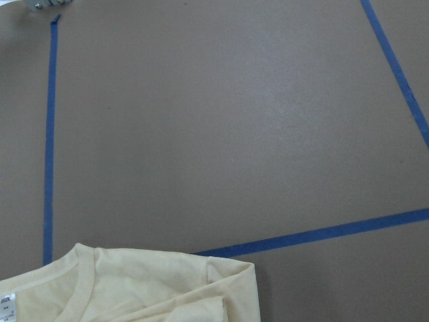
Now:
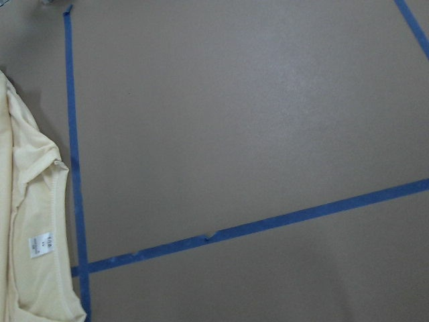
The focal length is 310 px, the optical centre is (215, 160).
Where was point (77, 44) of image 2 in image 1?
[61, 55]
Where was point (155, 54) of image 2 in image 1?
[138, 71]
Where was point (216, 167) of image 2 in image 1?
[189, 189]
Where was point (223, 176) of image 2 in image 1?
[195, 199]
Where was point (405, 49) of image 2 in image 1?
[381, 84]
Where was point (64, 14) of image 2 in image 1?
[51, 23]
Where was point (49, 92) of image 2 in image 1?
[29, 101]
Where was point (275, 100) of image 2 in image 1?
[252, 126]
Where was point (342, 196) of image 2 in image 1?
[309, 227]
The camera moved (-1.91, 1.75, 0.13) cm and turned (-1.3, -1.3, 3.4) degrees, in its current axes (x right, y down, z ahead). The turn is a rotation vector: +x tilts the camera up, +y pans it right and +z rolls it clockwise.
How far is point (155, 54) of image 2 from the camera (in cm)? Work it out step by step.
Match in image 1: (138, 71)
Lens distortion: small
Without the rotation = (138, 71) rotated by (1.3, 1.3, -3.4) degrees = (140, 68)
Shift in x = 140 - 155 = -15 px
Pixels from centre = 140 - 215 = -75 px
Depth = (focal length * move right - pixels from centre * move ahead) / shift = (310 * (-1.91) - (-75) * 0.13) / (-15) = (-592.1 - (-9.75)) / (-15) = -582.35 / (-15) = 38.8 cm
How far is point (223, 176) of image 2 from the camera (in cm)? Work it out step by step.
Match in image 1: (195, 199)
Lens distortion: small
Without the rotation = (195, 199) rotated by (1.3, 1.3, -3.4) degrees = (204, 193)
Shift in x = 204 - 223 = -19 px
Pixels from centre = 204 - 215 = -11 px
Depth = (focal length * move right - pixels from centre * move ahead) / shift = (310 * (-1.91) - (-11) * 0.13) / (-19) = (-592.1 - (-1.43)) / (-19) = -590.67 / (-19) = 31.1 cm
